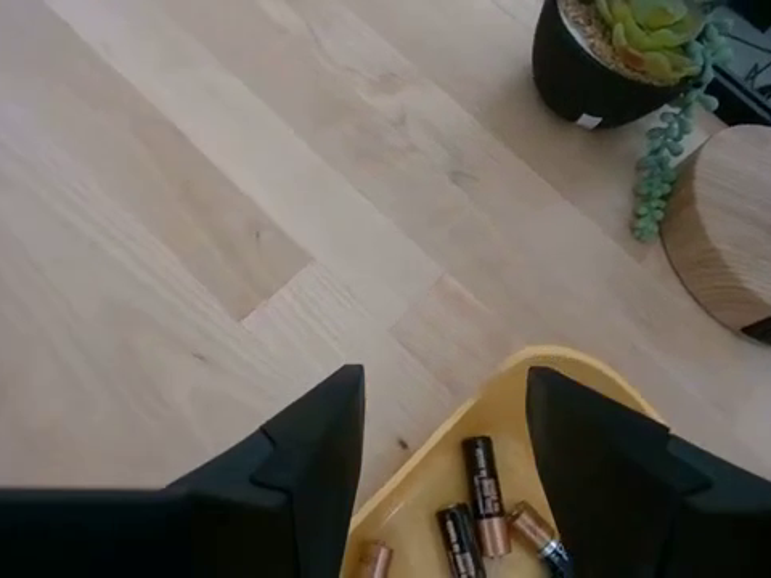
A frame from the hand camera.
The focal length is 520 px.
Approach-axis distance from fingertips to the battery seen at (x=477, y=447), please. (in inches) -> 3.7
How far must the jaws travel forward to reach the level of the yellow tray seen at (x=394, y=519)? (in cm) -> 7.5
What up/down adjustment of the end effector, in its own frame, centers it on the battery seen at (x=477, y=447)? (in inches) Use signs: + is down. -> 3.5
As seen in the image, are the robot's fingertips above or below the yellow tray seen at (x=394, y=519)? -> above
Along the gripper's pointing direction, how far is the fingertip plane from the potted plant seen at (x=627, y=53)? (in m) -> 0.198
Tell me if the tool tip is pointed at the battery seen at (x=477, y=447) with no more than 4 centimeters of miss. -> no
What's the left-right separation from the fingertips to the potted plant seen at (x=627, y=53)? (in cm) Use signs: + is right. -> 10.7
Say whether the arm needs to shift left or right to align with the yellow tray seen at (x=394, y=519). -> left
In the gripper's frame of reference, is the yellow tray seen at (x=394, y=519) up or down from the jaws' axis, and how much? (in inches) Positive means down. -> 4.4
